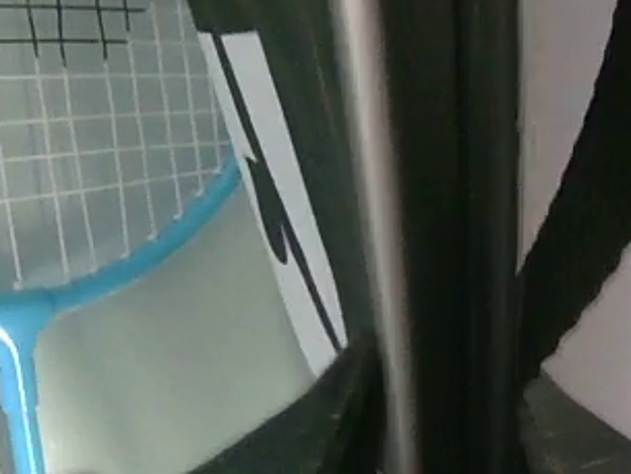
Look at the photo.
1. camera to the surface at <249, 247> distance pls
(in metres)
0.273 metres
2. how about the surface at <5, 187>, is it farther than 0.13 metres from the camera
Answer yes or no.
Yes
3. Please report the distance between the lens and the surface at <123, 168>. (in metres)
0.243 metres
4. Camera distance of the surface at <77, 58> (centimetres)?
23.1 centimetres
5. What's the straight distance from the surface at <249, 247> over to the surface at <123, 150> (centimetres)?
5.3 centimetres
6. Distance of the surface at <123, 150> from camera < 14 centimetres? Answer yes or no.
No
